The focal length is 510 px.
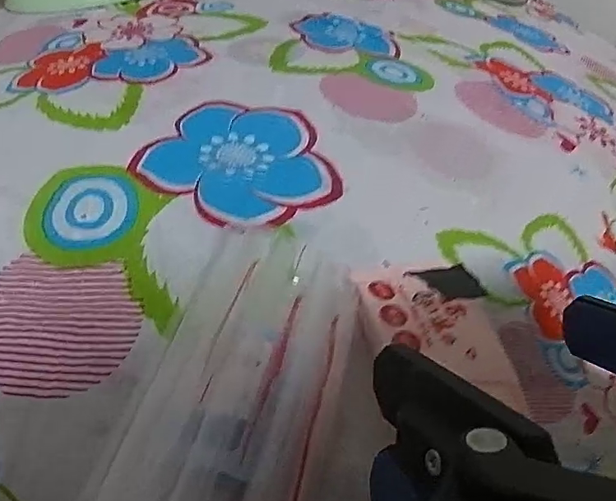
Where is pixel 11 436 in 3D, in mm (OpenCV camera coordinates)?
(-77, 49, 110)

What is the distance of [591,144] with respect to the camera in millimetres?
277

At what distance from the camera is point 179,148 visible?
210 millimetres

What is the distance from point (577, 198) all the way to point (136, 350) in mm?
215

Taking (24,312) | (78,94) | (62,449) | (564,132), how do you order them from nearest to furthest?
(62,449) < (24,312) < (78,94) < (564,132)

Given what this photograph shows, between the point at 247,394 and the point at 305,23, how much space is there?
29.4 centimetres

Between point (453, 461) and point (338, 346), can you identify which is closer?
point (453, 461)

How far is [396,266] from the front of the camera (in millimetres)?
172

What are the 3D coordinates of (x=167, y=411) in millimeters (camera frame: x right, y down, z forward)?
(-36, 42, 123)

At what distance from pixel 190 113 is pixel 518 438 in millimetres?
207

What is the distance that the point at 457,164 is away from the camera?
22.9 centimetres

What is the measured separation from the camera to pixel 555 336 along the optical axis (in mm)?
164

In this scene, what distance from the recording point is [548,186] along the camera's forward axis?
23.0 centimetres

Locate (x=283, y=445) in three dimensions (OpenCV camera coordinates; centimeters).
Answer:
(-0.5, 4.9, 12.2)

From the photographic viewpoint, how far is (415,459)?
81 millimetres

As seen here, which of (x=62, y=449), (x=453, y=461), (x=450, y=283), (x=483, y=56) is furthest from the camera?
(x=483, y=56)

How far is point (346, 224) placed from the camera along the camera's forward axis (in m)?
0.19

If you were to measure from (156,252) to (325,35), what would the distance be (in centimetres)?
23.0

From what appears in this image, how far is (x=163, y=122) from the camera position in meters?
0.23

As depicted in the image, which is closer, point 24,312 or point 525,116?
point 24,312

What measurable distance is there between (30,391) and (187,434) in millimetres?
47

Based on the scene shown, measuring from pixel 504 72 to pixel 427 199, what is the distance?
19.0cm

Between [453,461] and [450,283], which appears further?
[450,283]
